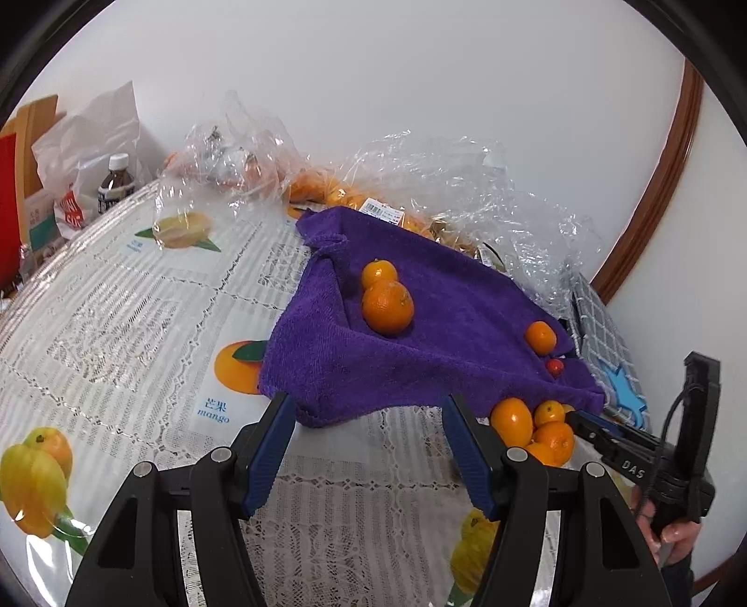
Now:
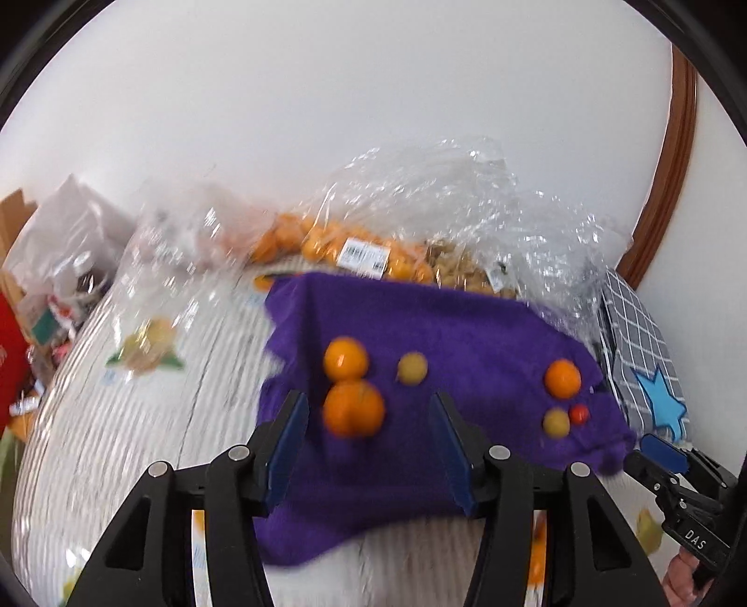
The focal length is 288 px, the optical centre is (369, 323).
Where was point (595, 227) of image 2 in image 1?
[574, 223]
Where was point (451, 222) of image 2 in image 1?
[453, 207]
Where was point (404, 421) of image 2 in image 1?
[417, 326]
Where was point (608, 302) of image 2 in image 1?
[579, 298]
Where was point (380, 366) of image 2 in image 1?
hidden
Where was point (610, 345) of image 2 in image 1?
[579, 332]
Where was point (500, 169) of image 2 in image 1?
[501, 174]
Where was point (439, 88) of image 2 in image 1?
[465, 99]
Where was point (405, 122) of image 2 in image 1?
[432, 119]
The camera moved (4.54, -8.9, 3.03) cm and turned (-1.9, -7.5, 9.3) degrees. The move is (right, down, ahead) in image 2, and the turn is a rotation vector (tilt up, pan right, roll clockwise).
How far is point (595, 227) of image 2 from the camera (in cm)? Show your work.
Match in image 1: (574, 223)
Lens distortion: too large to triangulate
Depth by eye ≈ 23.1 cm
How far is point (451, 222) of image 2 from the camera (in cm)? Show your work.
Match in image 1: (453, 207)
Lens distortion: too large to triangulate
Depth by eye ≈ 36.7 cm
